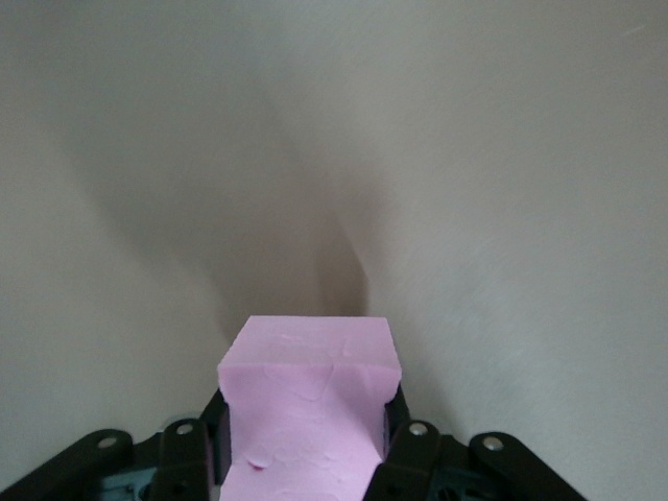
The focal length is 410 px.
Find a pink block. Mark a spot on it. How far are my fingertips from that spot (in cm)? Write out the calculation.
Where the fingertips would meet: at (311, 408), depth: about 16.4 cm
Pink block: at (309, 381), depth: about 12.8 cm
Ahead = object depth - fingertip depth = 12.8 - 16.4 = -3.6 cm
Right of the fingertips: about 0.2 cm
Down from the fingertips: about -2.2 cm
Total distance = sqrt(ahead^2 + right^2 + down^2) = sqrt((-3.6)^2 + 0.2^2 + (-2.2)^2) = 4.2 cm
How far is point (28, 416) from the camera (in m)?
0.238
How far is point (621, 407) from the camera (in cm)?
21.4
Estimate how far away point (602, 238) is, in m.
0.192
